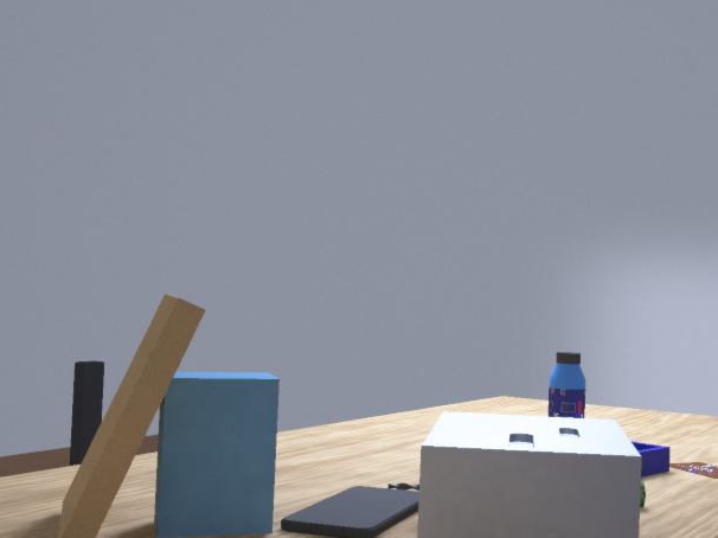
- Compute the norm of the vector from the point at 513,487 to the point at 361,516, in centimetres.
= 16.0
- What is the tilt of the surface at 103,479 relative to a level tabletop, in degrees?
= 90
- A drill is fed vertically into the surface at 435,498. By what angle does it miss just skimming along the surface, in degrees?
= 0
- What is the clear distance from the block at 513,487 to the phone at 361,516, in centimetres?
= 0.9
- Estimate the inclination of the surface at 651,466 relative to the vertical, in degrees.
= 0
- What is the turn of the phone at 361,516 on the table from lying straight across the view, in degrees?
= 68
